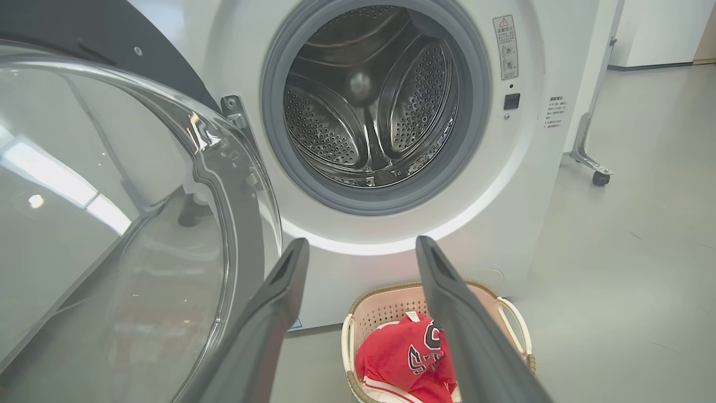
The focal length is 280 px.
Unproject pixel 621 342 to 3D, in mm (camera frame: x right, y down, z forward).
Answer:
(493, 276, 486)

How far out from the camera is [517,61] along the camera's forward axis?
13.57 inches

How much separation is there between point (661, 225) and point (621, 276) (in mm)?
300

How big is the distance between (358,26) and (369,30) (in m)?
0.026

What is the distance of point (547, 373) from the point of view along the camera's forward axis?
0.460 m

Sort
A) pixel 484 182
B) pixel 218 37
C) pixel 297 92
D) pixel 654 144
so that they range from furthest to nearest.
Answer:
pixel 654 144 → pixel 297 92 → pixel 484 182 → pixel 218 37

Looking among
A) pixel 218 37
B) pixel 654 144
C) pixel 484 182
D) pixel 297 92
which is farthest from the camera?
pixel 654 144

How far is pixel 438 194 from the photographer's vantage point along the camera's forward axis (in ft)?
1.456

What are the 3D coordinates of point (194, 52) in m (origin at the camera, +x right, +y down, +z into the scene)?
(-0.190, -0.166, 0.306)

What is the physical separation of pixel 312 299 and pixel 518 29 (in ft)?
1.744

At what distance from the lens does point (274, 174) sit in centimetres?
40.6

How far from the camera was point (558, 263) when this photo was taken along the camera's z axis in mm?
671

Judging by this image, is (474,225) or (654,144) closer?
(474,225)

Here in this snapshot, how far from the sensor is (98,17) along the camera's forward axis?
17.8 centimetres

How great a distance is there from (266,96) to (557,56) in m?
0.370

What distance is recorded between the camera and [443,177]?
1.383ft

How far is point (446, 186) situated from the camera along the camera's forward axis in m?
0.438

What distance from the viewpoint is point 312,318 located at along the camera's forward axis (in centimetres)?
55.7

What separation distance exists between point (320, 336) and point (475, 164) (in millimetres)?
457

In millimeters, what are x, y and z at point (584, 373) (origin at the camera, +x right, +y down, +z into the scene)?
(390, 308, 451)

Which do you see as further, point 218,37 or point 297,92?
point 297,92

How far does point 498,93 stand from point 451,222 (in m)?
0.213
